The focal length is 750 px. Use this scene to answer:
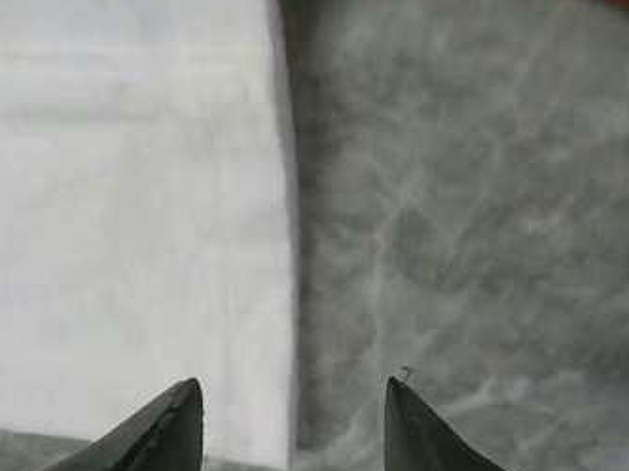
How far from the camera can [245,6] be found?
0.610 feet

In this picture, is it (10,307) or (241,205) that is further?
(10,307)

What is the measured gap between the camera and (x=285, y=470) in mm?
227

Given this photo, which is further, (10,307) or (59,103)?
(10,307)

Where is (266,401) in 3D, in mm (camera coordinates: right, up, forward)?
(-15, -50, 220)

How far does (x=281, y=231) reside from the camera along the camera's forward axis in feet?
0.67

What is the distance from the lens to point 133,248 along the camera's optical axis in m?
0.21

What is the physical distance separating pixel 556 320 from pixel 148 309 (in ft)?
0.38

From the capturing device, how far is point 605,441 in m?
0.21

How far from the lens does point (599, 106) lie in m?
0.19

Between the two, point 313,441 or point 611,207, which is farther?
point 313,441

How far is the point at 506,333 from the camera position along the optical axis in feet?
0.67

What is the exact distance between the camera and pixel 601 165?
19.0 cm

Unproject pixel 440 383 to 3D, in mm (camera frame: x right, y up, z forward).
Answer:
(36, -43, 211)

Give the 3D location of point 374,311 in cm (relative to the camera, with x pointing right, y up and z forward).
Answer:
(1.7, -2.2, 20.9)

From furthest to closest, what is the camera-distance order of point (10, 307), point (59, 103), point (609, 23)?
point (10, 307), point (59, 103), point (609, 23)

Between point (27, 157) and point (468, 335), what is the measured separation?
133 mm

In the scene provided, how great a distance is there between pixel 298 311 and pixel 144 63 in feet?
0.26

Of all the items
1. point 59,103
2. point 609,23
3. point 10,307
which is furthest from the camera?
point 10,307

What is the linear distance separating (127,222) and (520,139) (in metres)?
0.11

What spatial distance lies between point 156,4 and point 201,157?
0.04 m

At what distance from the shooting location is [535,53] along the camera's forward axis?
0.19m
